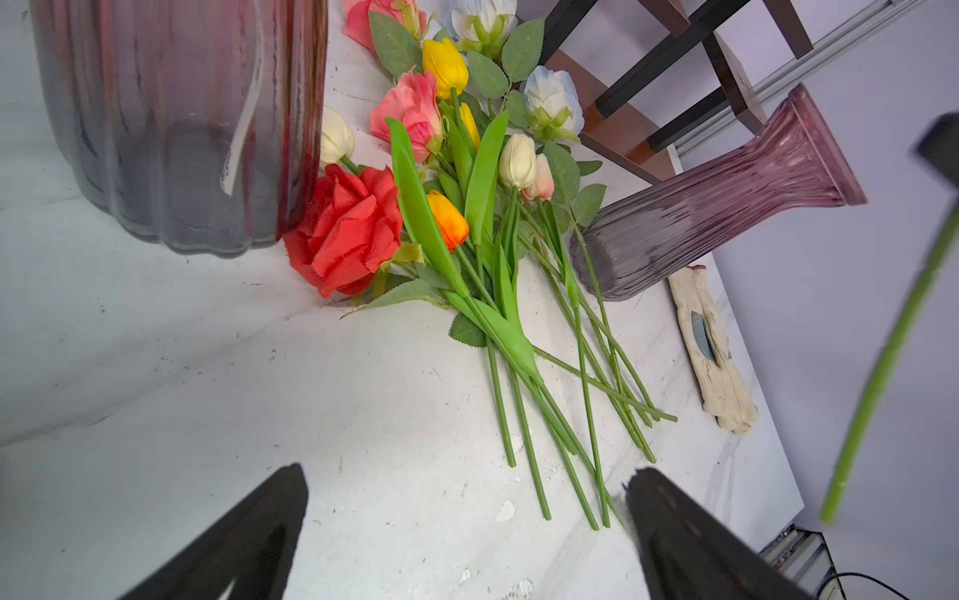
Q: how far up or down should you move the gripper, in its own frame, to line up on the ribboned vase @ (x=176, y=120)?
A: 8.6 centimetres up
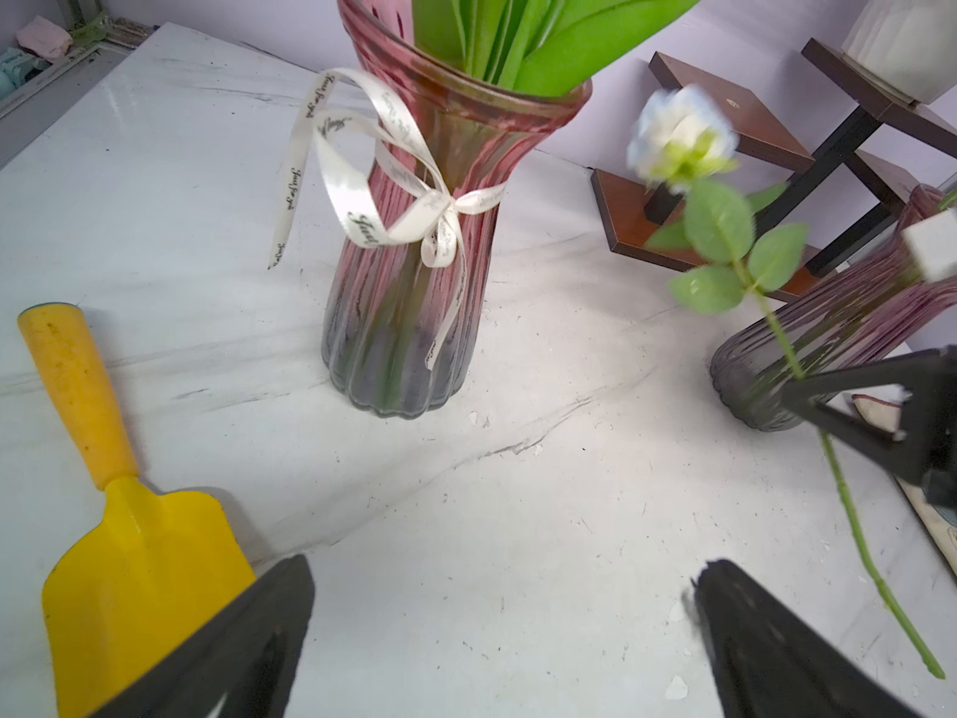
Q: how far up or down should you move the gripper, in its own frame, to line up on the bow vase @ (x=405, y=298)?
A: 1.8 centimetres up
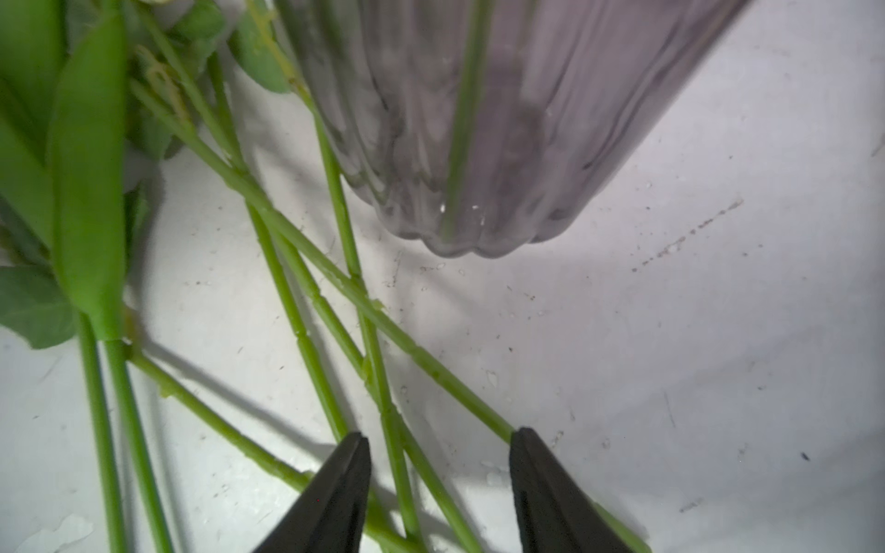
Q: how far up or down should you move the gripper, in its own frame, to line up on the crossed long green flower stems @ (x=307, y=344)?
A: 0.5 centimetres up
